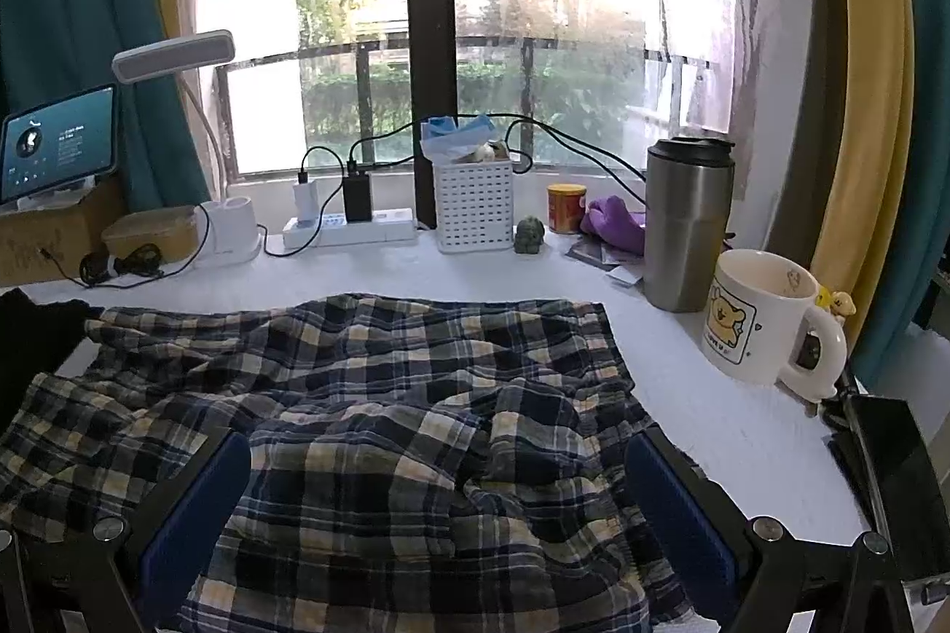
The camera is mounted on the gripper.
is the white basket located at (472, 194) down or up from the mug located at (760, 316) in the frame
Up

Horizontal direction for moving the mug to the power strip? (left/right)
Left

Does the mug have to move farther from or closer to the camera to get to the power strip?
Farther

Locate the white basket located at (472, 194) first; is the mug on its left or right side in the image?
Right

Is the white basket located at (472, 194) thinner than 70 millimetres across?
No

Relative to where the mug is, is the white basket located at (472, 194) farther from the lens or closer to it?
Farther

